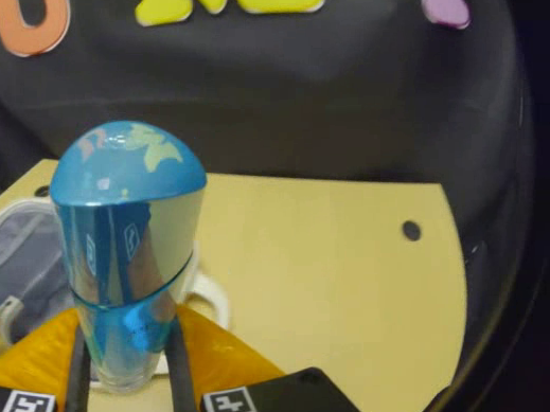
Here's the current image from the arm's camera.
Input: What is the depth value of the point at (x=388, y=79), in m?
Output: 0.671 meters
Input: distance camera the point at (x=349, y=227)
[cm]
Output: 66.6 centimeters
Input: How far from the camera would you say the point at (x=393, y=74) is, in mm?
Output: 659 millimeters
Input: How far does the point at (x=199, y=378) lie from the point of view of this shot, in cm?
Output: 9.0 centimeters
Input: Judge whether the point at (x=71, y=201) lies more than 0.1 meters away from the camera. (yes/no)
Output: no
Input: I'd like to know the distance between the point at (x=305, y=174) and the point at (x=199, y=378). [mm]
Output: 754 millimeters
